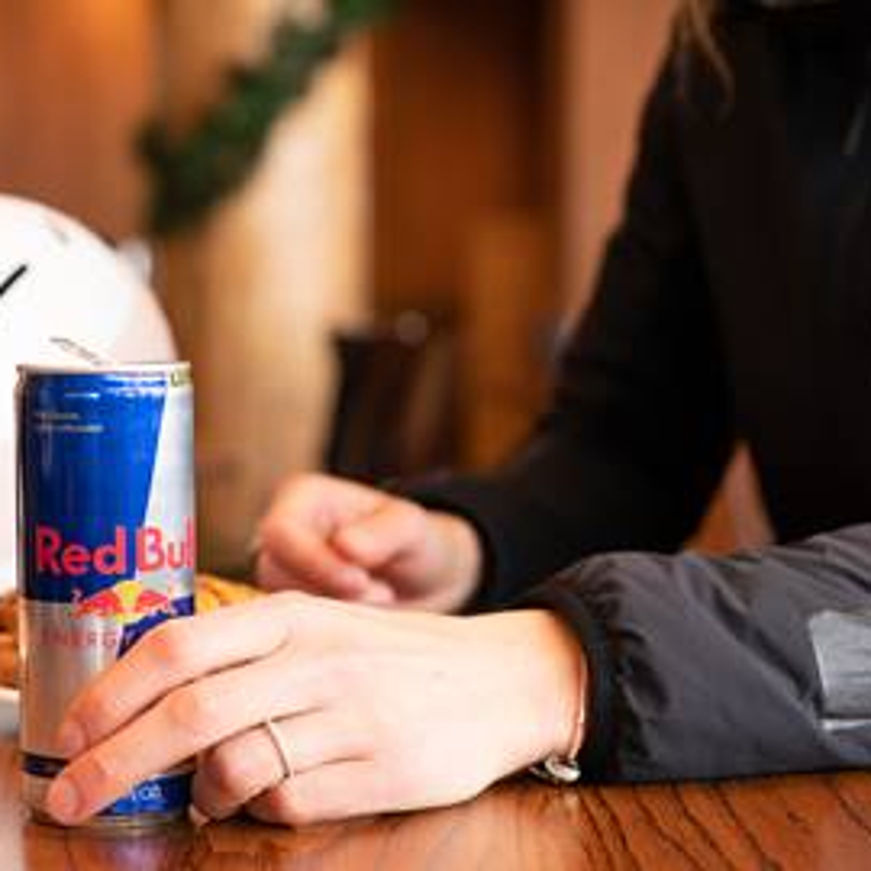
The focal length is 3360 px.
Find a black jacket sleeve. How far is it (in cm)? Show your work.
Position in the image: (617, 401)
Endpoints: (501, 601), (675, 79)
Apparent size = sqrt((675 - 501)**2 + (601 - 79)**2) = 550 px
Real size ~ 26.3 cm
Distance = focal length * real size / apparent size = 3360 * 26.3 / 550 = 160.7 cm
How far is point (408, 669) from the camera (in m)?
1.073
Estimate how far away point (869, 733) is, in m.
1.121
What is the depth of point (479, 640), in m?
1.102
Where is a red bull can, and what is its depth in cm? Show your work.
Position in the image: (101, 550)
Endpoints: (91, 824), (111, 369)
Apparent size = sqrt((111 - 91)**2 + (824 - 369)**2) = 455 px
Real size ~ 14.2 cm
Distance = focal length * real size / apparent size = 3360 * 14.2 / 455 = 104.9 cm
